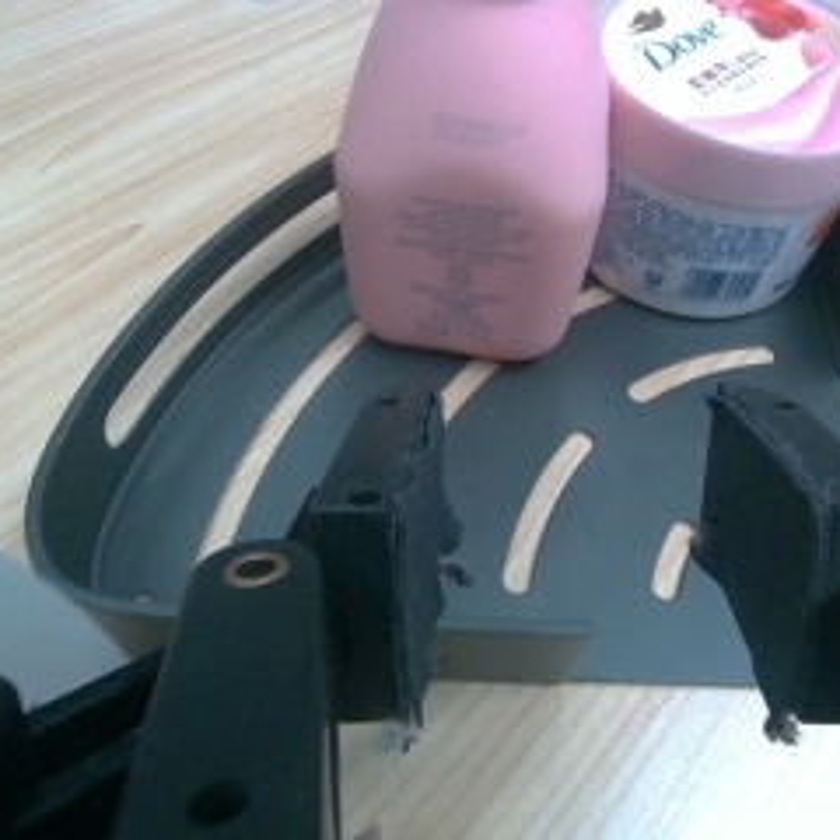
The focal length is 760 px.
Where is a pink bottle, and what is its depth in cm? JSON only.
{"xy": [477, 103], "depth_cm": 16.8}
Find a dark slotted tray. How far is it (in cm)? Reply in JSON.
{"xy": [127, 498], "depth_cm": 20.4}
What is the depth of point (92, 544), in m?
0.19
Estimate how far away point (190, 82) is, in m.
0.31
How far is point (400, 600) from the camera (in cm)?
7.9
